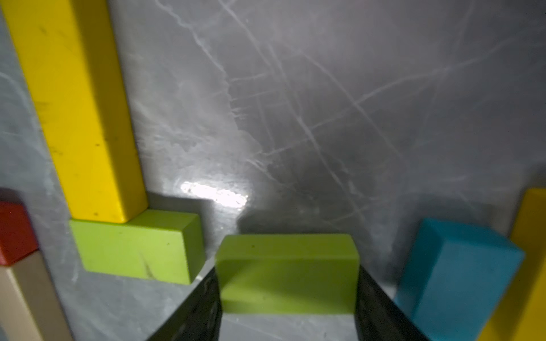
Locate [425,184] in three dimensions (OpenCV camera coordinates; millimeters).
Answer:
(63, 7, 82)

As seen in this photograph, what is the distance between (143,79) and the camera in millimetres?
84

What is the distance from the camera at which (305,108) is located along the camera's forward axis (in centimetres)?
7.9

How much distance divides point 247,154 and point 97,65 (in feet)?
0.22

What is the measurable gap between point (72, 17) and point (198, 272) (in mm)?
112

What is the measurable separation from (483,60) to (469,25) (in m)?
0.01

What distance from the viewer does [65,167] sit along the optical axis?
0.09 meters

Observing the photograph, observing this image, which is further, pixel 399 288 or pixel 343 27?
pixel 399 288

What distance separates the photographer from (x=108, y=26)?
77 mm

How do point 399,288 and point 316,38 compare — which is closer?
point 316,38

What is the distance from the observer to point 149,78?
8.3 centimetres

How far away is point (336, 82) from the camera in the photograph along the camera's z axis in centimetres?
7.5

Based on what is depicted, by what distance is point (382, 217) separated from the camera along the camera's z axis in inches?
3.46

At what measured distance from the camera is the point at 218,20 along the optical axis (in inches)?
2.92

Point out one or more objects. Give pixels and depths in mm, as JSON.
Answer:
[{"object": "table", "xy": [295, 88], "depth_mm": 77}, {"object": "blue block", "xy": [454, 265], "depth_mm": 75}, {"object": "lime block", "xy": [288, 280], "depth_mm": 81}]

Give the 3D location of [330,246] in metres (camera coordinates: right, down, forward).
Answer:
(0.022, 0.032, 0.083)

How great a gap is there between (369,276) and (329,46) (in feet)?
0.29
